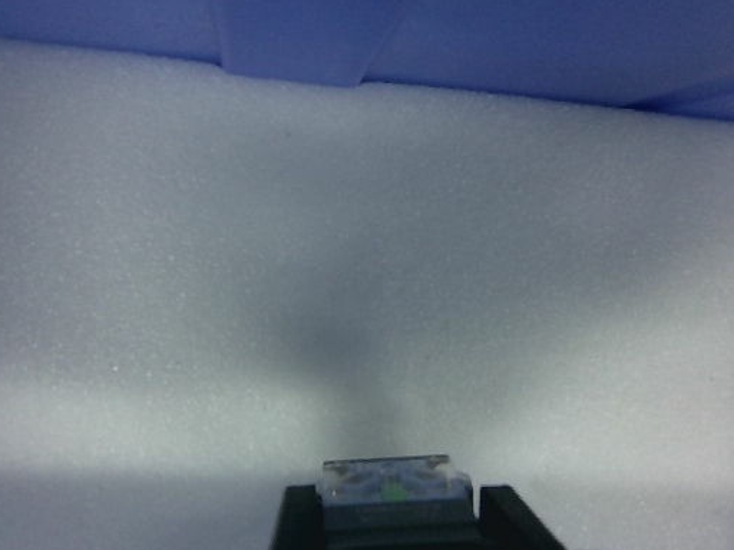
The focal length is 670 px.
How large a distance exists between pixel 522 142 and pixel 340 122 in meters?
0.06

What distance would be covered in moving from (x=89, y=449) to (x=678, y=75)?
197 mm

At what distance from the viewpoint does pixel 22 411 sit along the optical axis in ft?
0.64

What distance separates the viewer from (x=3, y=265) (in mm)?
192

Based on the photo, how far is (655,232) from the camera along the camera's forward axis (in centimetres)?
21.9

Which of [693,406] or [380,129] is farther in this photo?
[693,406]

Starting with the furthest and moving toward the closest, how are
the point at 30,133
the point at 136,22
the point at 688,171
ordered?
the point at 688,171 > the point at 30,133 > the point at 136,22

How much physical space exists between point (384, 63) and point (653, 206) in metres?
0.10

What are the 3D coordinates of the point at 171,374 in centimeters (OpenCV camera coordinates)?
(-6.0, 3.0, 20.1)

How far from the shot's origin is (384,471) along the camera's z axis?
6.30 inches

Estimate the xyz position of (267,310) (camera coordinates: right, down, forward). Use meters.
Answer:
(-0.031, 0.011, 0.204)

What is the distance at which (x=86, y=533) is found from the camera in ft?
0.66

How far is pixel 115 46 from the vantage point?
0.19 meters

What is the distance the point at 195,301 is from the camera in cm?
20.1

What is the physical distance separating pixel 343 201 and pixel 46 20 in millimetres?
93

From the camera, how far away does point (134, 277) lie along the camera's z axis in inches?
7.77

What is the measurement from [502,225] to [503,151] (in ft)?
0.08

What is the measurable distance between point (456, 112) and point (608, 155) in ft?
0.17

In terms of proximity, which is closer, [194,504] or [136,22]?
[136,22]

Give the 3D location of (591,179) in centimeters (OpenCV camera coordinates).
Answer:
(7.1, -3.0, 21.5)

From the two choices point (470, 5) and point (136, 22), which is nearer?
point (470, 5)

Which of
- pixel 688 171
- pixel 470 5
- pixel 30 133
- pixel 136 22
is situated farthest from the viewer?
pixel 688 171

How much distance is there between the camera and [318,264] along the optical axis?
20.5cm
